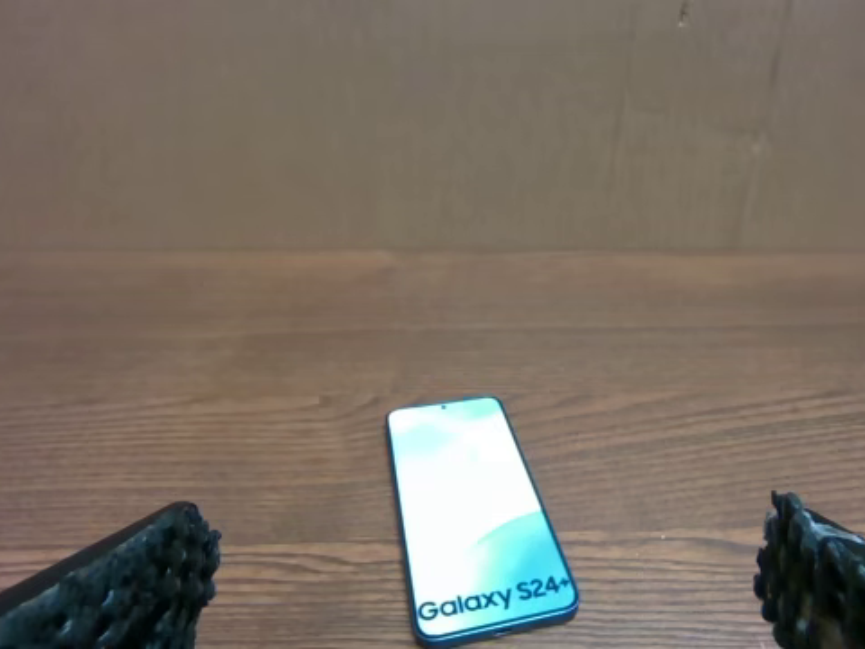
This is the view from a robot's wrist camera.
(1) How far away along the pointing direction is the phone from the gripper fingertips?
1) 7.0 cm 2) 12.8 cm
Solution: 2
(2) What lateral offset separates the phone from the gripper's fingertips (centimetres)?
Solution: Left by 0.3 cm.
